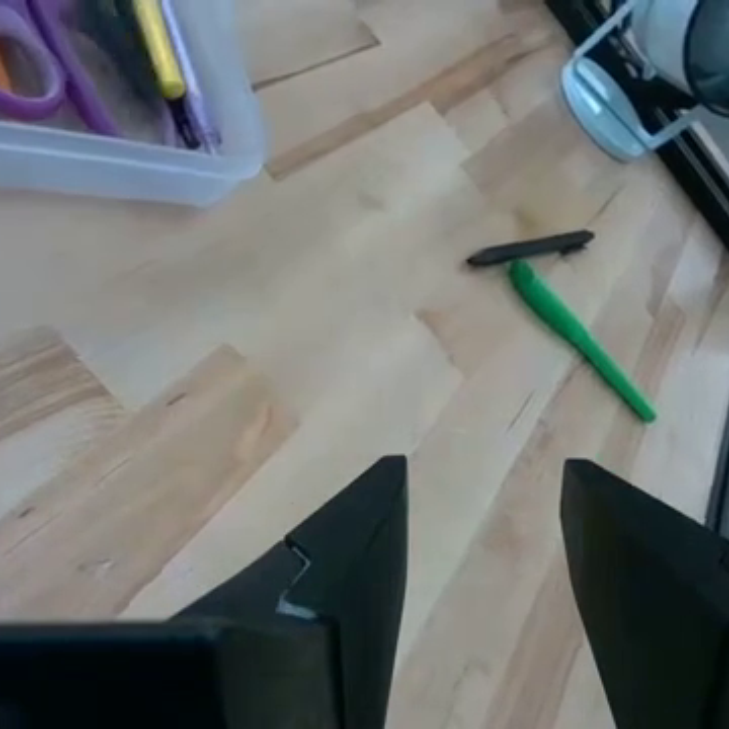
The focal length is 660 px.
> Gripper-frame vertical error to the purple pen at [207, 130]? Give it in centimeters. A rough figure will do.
6 centimeters up.
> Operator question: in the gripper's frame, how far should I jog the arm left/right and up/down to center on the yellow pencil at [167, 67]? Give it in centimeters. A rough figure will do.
12 centimeters to the left; 8 centimeters up.
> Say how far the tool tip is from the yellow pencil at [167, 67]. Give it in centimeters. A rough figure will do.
24 centimeters.
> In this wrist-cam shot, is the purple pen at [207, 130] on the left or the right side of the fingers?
Left.
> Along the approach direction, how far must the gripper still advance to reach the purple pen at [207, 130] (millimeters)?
195 millimeters.
